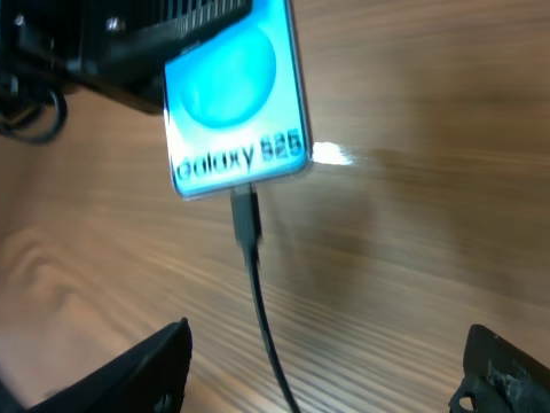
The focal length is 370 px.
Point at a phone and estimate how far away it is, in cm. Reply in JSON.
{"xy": [237, 131], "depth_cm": 16.2}
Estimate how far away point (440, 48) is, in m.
0.303
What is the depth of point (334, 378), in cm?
29.0
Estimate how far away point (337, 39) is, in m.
0.364
